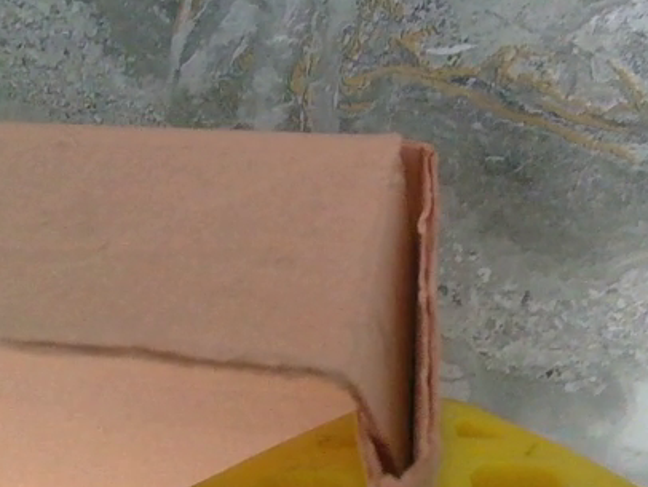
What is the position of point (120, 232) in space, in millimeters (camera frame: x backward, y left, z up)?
(-81, 25, 2)

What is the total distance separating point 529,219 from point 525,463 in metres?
0.074

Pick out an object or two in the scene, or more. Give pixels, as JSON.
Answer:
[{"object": "doubled cardboard wall", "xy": [412, 297]}]

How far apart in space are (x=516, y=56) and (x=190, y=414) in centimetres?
9.9

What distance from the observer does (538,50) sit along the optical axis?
0.129m

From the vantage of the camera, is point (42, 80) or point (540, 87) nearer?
point (540, 87)

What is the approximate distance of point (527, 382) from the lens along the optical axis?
14.0cm

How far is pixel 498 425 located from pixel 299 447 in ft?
0.086

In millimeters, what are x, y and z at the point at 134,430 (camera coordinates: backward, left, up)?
(-129, 36, -36)

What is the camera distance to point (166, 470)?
0.443 ft

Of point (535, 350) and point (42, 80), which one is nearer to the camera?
point (535, 350)

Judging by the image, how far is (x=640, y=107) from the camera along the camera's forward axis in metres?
0.125

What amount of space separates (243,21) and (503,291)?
87 mm

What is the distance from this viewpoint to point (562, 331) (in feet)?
0.447

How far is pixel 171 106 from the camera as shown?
6.04 inches

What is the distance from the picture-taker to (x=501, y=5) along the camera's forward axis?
130mm

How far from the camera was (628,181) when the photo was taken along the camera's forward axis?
128 millimetres
